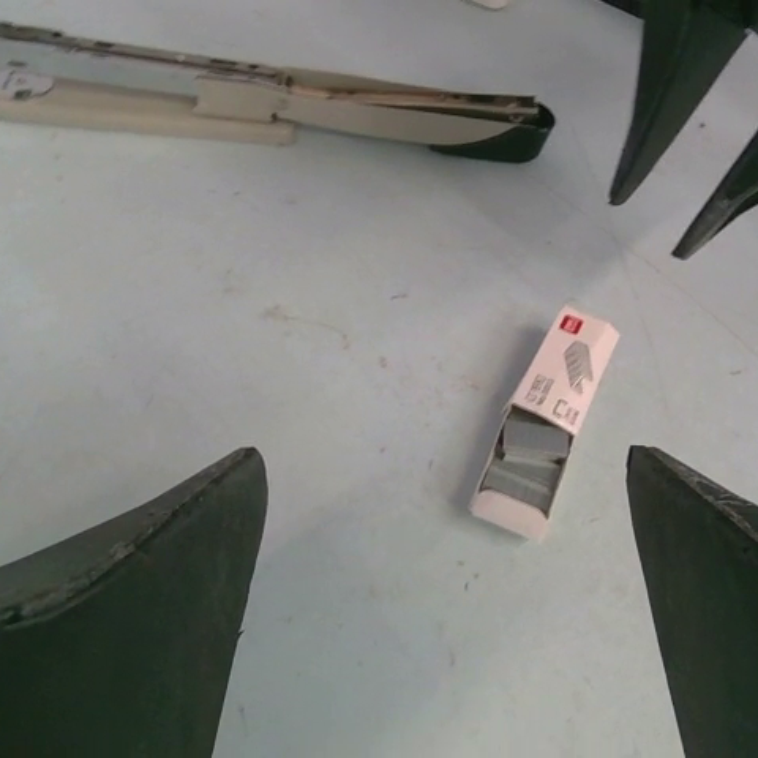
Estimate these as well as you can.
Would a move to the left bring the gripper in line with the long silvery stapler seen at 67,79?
yes
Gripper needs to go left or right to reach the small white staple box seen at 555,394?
right
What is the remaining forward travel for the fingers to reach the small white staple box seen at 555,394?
3.5 in
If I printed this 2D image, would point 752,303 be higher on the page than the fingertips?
yes
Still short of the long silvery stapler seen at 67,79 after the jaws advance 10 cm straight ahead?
yes
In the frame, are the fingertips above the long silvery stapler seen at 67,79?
no
